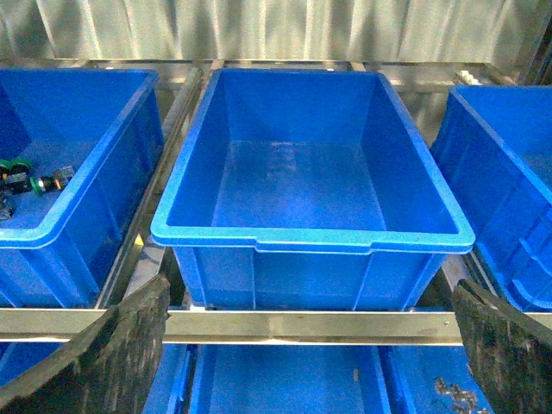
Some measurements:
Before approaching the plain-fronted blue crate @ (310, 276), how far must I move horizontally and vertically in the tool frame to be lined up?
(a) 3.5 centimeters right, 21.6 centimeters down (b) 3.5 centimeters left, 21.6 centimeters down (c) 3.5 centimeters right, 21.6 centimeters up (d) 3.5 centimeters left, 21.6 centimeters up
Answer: (a)
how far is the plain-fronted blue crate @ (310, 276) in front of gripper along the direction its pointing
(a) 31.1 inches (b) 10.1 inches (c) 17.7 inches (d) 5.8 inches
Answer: (b)
